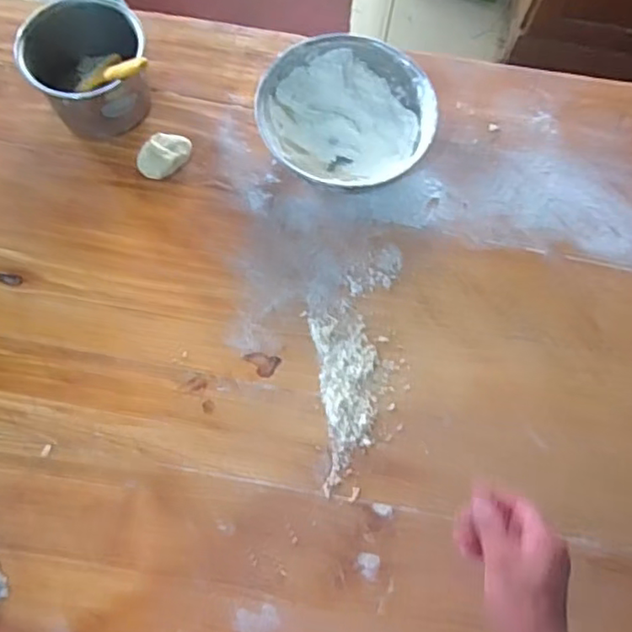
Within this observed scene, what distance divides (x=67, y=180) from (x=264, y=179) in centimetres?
23.2

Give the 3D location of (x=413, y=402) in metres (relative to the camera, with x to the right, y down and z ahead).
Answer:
(0.104, 0.092, 0.652)

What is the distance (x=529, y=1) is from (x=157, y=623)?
5.748ft

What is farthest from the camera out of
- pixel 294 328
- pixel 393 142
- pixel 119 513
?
pixel 393 142

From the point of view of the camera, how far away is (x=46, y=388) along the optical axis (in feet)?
2.11

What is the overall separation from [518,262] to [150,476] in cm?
47.1

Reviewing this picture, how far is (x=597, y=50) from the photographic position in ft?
5.46

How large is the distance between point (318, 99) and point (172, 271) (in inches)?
10.94

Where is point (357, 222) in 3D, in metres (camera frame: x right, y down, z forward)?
(0.049, -0.111, 0.720)

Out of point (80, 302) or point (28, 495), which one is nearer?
point (28, 495)

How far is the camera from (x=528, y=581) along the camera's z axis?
1.520ft

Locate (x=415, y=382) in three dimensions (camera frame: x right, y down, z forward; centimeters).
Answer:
(10.8, 7.1, 65.9)

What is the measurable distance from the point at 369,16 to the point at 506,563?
73.85 inches

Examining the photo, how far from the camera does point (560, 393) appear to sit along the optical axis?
0.67 m

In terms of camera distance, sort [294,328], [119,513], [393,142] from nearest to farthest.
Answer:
[119,513], [294,328], [393,142]

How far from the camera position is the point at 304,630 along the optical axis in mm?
578

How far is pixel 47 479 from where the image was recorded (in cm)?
61.5

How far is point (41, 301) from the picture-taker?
675mm

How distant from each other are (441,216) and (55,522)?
0.53m

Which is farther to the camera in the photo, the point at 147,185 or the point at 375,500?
the point at 147,185

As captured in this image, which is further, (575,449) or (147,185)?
(147,185)

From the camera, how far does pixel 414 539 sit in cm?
61.1

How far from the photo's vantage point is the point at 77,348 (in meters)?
0.66
